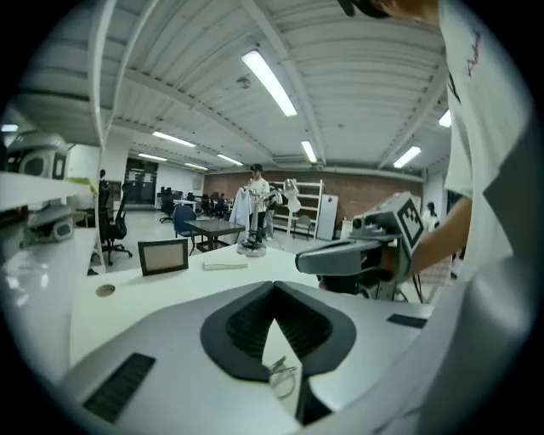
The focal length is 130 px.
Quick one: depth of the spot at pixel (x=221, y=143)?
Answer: about 3.74 metres
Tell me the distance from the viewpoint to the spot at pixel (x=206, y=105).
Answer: about 1.99 metres
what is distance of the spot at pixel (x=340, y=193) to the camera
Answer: about 4.37 metres
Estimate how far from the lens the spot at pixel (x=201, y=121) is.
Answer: about 2.51 metres
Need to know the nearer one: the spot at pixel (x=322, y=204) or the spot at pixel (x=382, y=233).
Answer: the spot at pixel (x=382, y=233)
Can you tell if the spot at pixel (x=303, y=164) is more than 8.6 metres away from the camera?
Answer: no
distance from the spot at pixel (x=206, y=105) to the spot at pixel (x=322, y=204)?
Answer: about 4.23 metres
